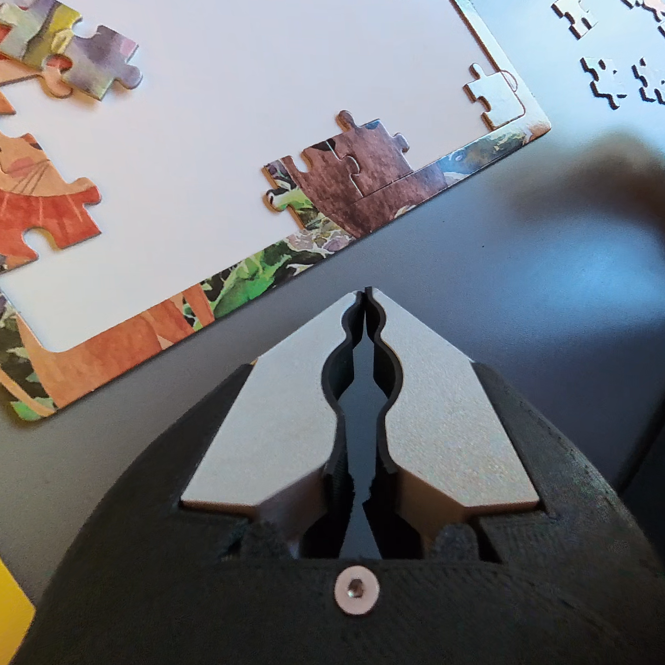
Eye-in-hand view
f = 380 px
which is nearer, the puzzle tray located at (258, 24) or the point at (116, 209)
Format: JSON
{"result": "point at (116, 209)"}

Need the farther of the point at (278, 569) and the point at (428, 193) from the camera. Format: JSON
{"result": "point at (428, 193)"}

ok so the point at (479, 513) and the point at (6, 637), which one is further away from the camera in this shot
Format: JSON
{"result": "point at (6, 637)"}

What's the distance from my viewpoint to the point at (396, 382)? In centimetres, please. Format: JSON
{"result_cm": 9.3}

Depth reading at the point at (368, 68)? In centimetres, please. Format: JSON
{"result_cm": 19.5}

